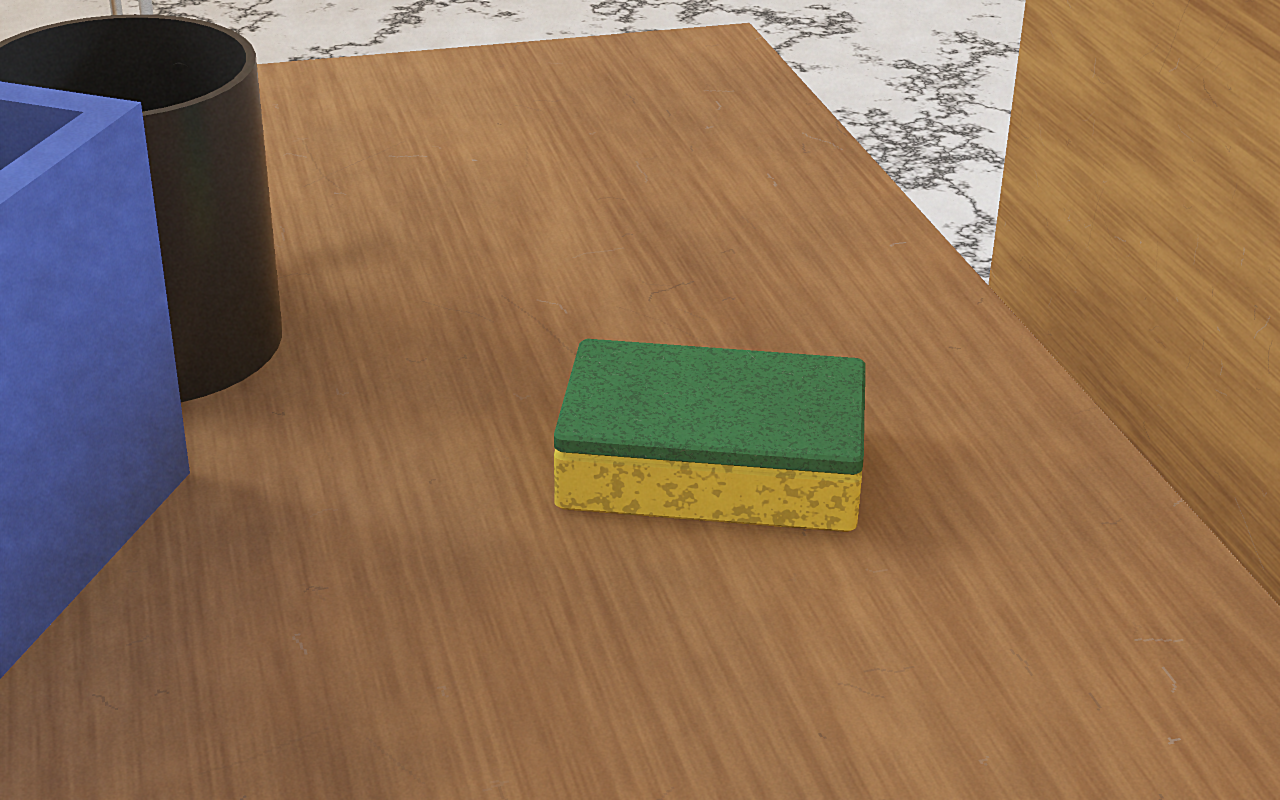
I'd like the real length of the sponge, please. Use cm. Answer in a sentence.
The overall length of the sponge works out to 8.8 cm.
